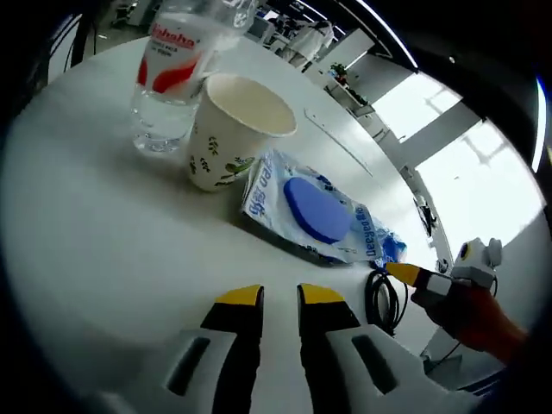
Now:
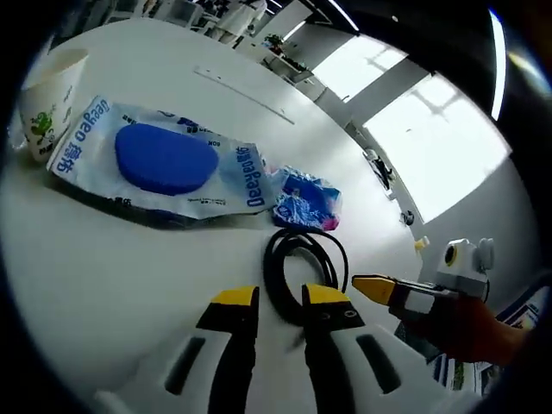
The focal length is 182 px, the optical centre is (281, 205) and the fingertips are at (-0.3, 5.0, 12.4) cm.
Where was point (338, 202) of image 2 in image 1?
[404, 253]
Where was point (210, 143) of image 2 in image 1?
[341, 202]
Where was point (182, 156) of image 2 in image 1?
[332, 214]
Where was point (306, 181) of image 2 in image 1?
[388, 236]
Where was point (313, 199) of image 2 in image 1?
[388, 248]
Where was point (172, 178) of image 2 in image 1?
[327, 230]
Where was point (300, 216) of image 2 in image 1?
[382, 261]
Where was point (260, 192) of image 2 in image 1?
[374, 247]
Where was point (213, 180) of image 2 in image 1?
[348, 234]
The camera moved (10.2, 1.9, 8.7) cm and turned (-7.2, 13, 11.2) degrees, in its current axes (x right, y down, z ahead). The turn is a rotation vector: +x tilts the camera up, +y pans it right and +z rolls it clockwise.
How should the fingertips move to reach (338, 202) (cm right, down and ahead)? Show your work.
Match in image 1: (404, 253)
Lens distortion: too large to triangulate
Depth by eye ≈ 28.9 cm
Right of the camera ≈ 9.4 cm
Down from the camera ≈ -0.6 cm
From the fingertips = (right, down, depth) - fingertips = (9.4, -0.6, 28.9) - (-0.3, 5.0, 12.4) = (9.7, -5.6, 16.5) cm
Between the fingers? no
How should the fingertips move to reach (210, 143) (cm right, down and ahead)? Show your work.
Match in image 1: (341, 202)
Lens distortion: too large to triangulate
Depth by eye ≈ 18.5 cm
Right of the camera ≈ -8.0 cm
Down from the camera ≈ -7.0 cm
From the fingertips = (right, down, depth) - fingertips = (-8.0, -7.0, 18.5) - (-0.3, 5.0, 12.4) = (-7.7, -12.0, 6.1) cm
Between the fingers? no
